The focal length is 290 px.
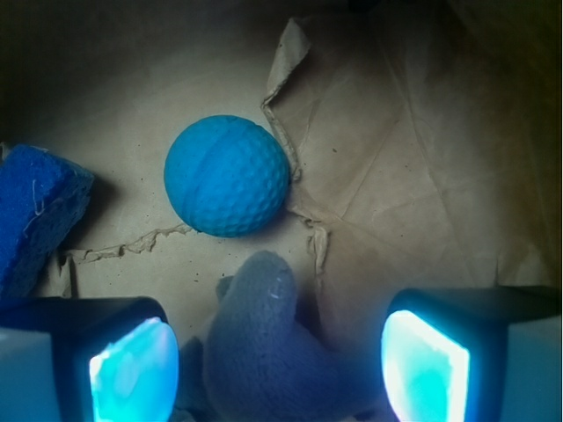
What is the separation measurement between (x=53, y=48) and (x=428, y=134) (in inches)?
6.08

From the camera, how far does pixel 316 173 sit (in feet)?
0.354

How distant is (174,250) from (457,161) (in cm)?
11.3

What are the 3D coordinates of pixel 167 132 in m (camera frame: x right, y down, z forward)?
(-0.042, -0.035, 0.120)

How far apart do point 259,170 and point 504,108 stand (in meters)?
0.084

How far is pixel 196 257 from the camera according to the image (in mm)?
116

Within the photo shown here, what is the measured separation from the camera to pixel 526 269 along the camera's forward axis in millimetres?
94

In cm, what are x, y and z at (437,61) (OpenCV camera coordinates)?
(6.0, -5.5, 9.8)

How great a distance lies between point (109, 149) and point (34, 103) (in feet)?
0.142

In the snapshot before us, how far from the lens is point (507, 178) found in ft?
0.307

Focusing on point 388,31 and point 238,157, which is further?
point 388,31

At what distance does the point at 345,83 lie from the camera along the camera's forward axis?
108 millimetres

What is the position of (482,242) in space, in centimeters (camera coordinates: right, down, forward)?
(7.7, 1.0, 10.0)

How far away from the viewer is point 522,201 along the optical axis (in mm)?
91

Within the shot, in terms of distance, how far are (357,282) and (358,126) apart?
0.191 ft

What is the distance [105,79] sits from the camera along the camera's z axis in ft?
0.394

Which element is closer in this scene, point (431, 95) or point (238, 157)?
point (238, 157)

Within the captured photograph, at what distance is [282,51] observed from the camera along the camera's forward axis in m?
0.093

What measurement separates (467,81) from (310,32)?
0.192 feet

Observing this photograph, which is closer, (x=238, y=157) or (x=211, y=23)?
(x=238, y=157)

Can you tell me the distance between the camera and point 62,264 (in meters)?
0.117
